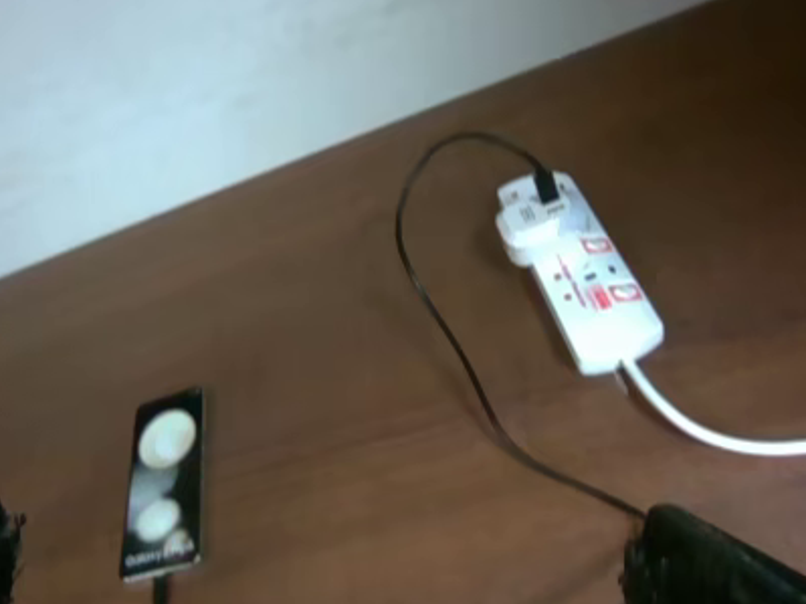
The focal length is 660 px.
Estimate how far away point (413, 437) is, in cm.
50.3
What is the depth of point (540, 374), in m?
0.50
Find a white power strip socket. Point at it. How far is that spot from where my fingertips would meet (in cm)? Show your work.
Where the fingertips would meet: pixel (326, 532), depth ≈ 9.5 cm
White power strip socket: pixel (560, 243), depth ≈ 52.9 cm
Ahead = object depth - fingertip depth = 52.9 - 9.5 = 43.4 cm
Right of the fingertips ≈ 18.8 cm
Down from the fingertips ≈ -7.3 cm
Total distance = √(ahead² + right² + down²) = √(43.4² + 18.8² + (-7.3)²) = 47.9 cm
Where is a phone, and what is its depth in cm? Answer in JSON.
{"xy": [164, 485], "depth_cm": 54.8}
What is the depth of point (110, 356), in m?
0.69
